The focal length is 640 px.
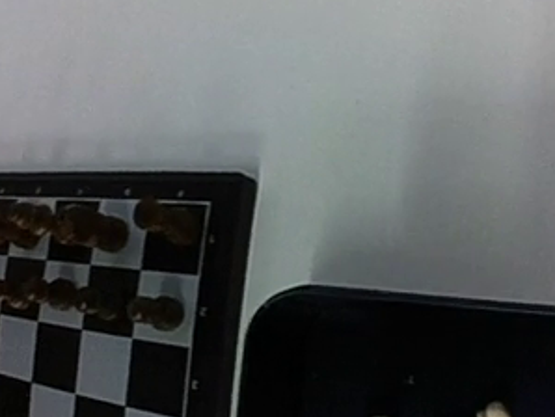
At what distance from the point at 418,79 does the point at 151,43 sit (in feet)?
0.502

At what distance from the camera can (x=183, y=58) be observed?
0.332 m

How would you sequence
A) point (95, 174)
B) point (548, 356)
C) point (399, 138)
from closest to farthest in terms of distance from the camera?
point (548, 356), point (399, 138), point (95, 174)

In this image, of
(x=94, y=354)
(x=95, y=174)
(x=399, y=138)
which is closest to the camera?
(x=399, y=138)

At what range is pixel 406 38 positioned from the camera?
28.1cm

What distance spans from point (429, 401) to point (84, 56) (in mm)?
272

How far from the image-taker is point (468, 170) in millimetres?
256

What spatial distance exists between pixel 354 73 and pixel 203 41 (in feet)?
0.290

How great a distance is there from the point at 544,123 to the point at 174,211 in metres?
0.161

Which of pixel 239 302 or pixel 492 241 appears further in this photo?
pixel 239 302

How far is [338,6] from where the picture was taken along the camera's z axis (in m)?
0.300

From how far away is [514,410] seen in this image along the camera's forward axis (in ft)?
0.735

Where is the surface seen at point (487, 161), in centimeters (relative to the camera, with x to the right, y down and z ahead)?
(8.6, -2.0, 25.3)

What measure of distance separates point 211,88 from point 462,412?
7.67 inches

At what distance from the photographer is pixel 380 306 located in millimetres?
203

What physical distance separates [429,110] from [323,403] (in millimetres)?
132

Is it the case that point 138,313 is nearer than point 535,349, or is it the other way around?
point 535,349

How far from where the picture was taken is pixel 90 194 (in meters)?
0.316

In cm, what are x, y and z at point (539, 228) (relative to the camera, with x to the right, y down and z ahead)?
(10.3, 0.7, 23.8)

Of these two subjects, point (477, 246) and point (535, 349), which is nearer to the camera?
point (535, 349)

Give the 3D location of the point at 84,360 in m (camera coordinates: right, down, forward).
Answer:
(-0.095, 0.072, 0.296)

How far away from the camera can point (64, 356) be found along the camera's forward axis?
11.88 inches

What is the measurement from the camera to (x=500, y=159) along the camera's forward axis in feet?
0.823
